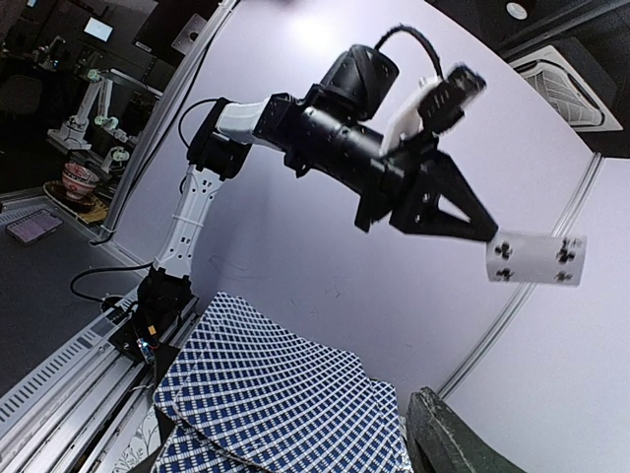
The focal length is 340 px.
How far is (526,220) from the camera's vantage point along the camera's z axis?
30.31 inches

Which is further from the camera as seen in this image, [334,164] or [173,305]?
[173,305]

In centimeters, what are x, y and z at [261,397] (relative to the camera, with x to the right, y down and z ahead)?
(-1.6, 4.6, 8.6)

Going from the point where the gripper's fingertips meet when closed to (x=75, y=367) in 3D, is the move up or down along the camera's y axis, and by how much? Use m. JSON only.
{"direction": "down", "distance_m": 0.153}

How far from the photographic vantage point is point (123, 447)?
13.48 inches

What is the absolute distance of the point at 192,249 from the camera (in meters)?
0.55

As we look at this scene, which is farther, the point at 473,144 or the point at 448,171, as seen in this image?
the point at 473,144

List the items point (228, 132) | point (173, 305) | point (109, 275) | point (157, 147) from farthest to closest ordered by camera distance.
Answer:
1. point (157, 147)
2. point (109, 275)
3. point (173, 305)
4. point (228, 132)

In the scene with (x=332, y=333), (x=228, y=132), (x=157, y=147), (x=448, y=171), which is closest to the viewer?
(x=448, y=171)

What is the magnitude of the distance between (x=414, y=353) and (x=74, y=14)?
459.6 centimetres

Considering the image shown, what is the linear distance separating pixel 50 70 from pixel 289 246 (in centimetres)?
340.4

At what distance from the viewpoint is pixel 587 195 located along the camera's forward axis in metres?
0.73

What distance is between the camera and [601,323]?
20.50 inches

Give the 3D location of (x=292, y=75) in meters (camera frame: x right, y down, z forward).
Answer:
(-0.054, -0.359, 0.698)

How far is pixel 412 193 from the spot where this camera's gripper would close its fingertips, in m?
0.19

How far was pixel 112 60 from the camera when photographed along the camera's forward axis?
3.33 meters

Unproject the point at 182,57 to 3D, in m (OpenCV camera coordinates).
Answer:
(-0.372, -0.491, 0.791)

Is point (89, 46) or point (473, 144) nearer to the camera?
point (473, 144)

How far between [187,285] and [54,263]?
324 millimetres

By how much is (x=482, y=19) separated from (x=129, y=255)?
299.7 centimetres

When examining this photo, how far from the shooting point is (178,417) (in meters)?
0.06

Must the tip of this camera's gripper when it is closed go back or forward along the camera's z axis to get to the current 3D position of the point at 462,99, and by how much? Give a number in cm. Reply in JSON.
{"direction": "forward", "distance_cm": 10.5}

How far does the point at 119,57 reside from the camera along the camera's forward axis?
3336 millimetres

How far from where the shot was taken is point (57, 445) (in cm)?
27.4

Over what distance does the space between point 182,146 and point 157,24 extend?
35.2cm

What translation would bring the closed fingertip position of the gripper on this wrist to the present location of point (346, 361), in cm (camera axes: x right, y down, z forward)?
(1.0, -0.3, 3.1)

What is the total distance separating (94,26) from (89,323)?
4.39 m
